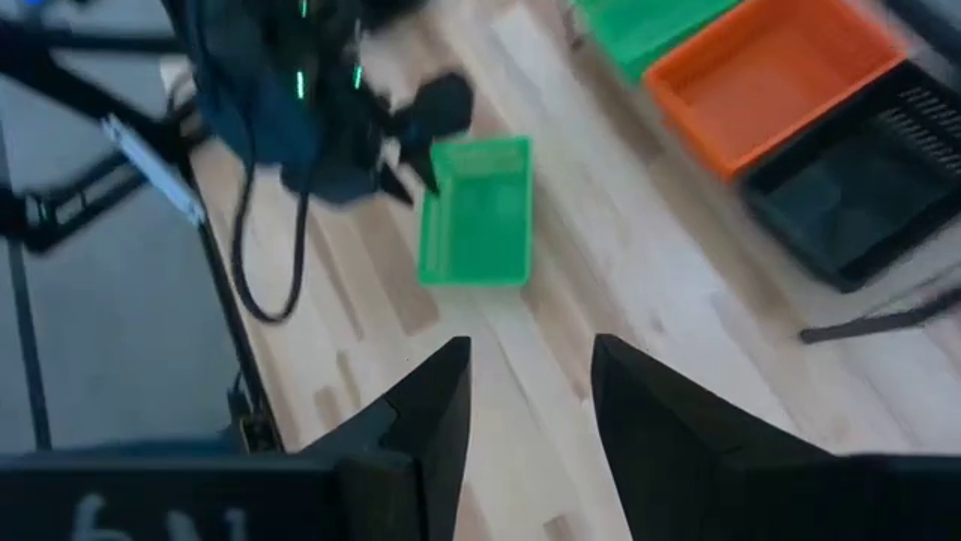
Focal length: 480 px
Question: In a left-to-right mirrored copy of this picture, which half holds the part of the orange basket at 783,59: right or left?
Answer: left

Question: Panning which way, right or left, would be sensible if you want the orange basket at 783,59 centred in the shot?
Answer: right

